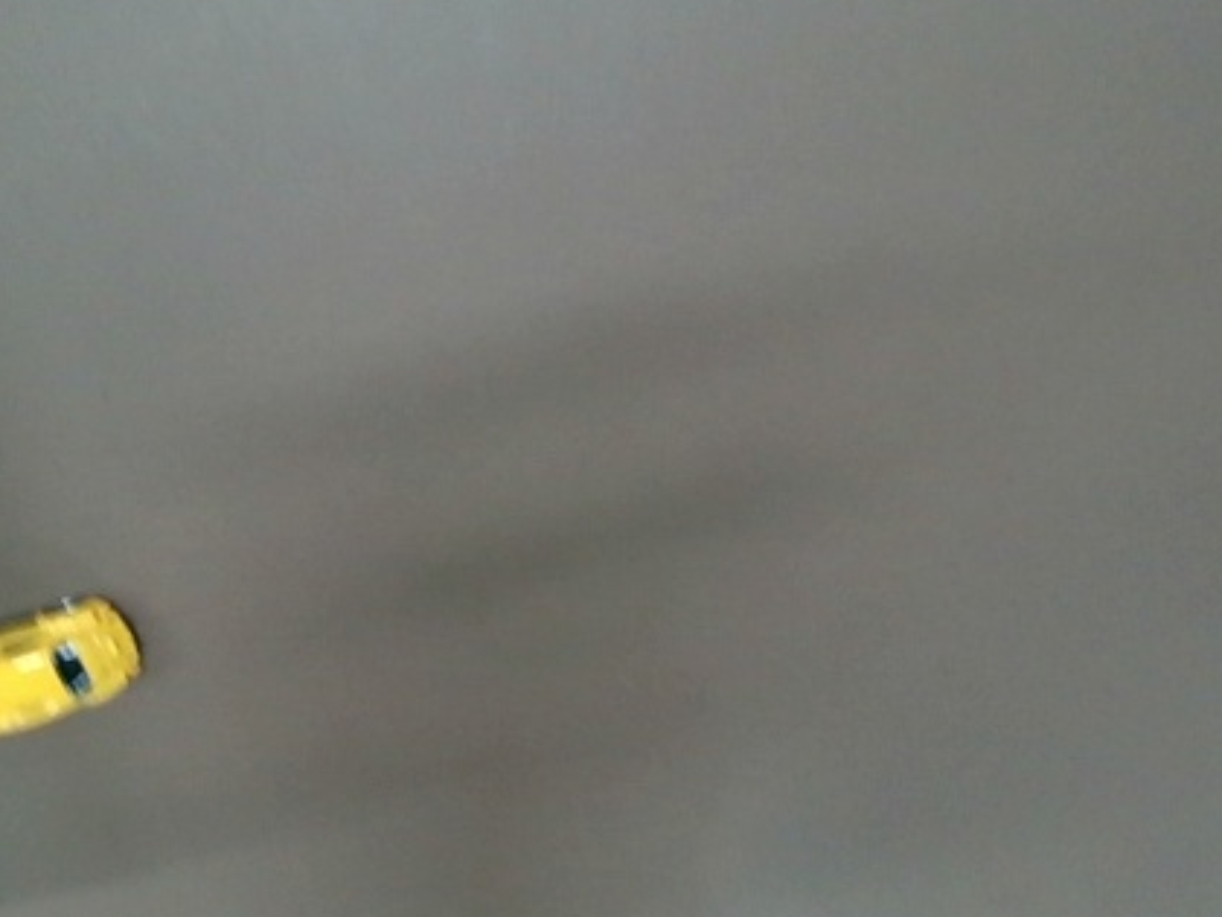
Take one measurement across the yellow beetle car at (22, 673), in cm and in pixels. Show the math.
Physical size ≈ 5.1 cm
Edge pixels: (7, 620), (38, 727)
Size in pixels = √((38 − 7)² + (727 − 620)²) = 111 px
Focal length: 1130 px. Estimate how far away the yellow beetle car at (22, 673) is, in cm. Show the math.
Depth = focal length × physical size ÷ size in pixels = 1130 × 5.1 ÷ 111 = 51.9 cm
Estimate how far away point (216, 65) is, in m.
0.445
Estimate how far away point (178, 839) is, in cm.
57.9
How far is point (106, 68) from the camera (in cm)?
44.4
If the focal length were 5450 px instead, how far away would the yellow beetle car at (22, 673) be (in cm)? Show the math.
Depth = focal length × physical size ÷ size in pixels = 5450 × 5.1 ÷ 111 = 250.4 cm
